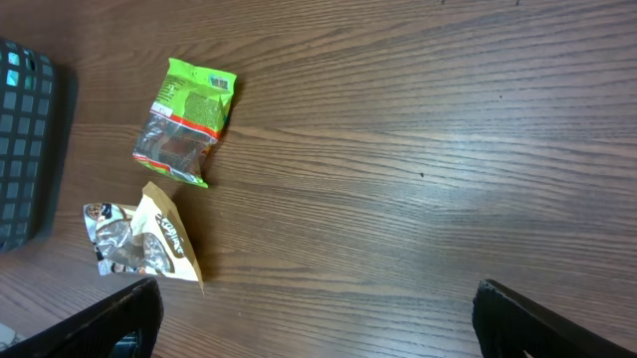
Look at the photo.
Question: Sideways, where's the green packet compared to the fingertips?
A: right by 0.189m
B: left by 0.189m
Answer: B

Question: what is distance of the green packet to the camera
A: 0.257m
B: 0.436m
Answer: B

